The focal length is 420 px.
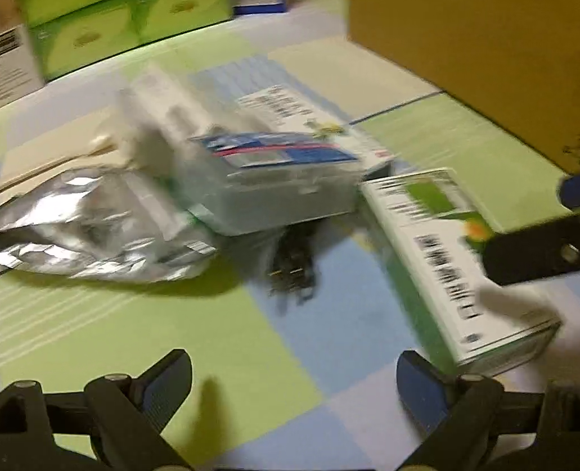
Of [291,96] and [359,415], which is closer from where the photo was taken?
[359,415]

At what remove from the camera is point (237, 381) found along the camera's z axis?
176mm

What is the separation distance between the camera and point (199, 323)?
0.657ft

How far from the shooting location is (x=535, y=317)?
0.15 m

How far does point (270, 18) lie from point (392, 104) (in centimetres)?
28.1

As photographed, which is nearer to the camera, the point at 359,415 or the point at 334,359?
the point at 359,415

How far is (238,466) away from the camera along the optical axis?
0.497ft

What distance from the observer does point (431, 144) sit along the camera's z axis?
296mm

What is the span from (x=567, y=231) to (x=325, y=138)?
0.17m

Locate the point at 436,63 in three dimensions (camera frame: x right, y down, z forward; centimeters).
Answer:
(13.1, -15.7, 34.2)

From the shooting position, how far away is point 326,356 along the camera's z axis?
0.18 m

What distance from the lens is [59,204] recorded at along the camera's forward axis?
214 mm

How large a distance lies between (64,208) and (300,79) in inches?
9.78

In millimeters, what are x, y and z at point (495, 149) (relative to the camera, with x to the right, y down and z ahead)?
(156, -67, 289)

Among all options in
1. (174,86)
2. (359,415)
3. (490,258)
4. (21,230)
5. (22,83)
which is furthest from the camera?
(22,83)

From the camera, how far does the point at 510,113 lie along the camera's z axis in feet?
0.96

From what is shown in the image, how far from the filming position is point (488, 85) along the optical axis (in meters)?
0.30

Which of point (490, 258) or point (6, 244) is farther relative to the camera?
point (6, 244)

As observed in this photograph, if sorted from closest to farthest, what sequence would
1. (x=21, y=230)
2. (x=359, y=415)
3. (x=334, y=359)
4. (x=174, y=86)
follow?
(x=359, y=415), (x=334, y=359), (x=21, y=230), (x=174, y=86)

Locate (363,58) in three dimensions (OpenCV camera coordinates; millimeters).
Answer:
(76, -185, 406)

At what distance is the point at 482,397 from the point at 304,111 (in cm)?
23.7

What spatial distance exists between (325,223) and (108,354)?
0.14 m

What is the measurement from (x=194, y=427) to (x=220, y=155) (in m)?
0.12
